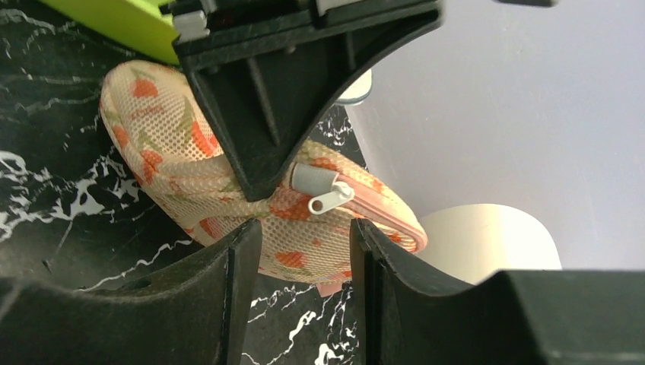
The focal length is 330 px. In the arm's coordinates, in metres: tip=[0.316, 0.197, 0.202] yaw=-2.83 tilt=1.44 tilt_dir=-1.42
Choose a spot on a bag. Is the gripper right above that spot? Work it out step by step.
Bag: pixel (330, 193)
Where the gripper would land: (124, 282)
Error right in the image ≈ 0.004 m
Error up in the image ≈ 0.013 m
Image right, in the arm's axes = (cos(yaw), sin(yaw)) = (cos(-2.83), sin(-2.83)) = (-0.952, -0.307)
Image up, in the arm's axes = (-sin(yaw), cos(yaw)) = (0.307, -0.952)
Move = error right * image right + error up * image up = 0.004 * (-0.952, -0.307) + 0.013 * (0.307, -0.952) = (0.000, -0.014) m
Target = tip + move = (0.316, 0.197) + (0.000, -0.014) = (0.316, 0.183) m
Distance to move = sqrt(0.000^2 + (-0.014)^2) = 0.014 m
Lined up (within 0.02 m)? 0.014 < 0.02, so yes
